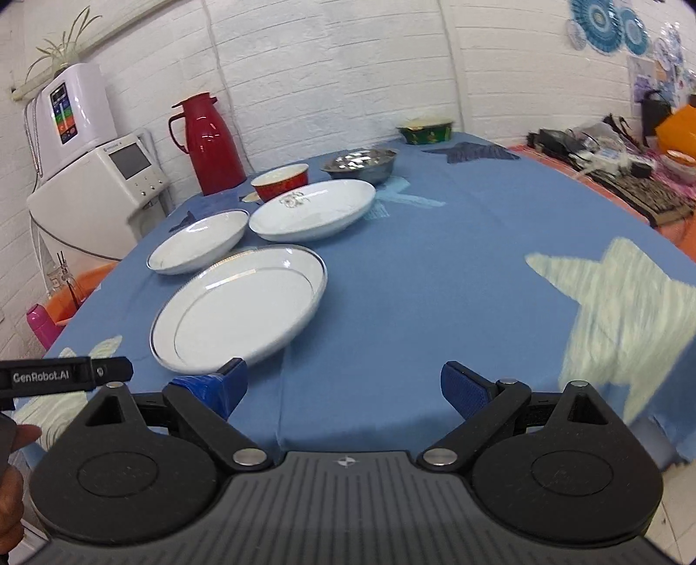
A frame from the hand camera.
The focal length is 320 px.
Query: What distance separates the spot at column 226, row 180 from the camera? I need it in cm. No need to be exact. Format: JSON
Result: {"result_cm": 83}
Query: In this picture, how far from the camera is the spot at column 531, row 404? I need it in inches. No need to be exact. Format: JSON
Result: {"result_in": 3}
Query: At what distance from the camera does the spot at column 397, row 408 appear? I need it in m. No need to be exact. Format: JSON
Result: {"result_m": 0.19}
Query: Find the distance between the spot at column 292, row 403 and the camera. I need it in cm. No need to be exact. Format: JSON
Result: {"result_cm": 21}
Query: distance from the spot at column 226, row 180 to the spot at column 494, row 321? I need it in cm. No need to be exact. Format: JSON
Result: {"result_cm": 81}
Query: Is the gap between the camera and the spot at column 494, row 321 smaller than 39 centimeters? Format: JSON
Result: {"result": true}
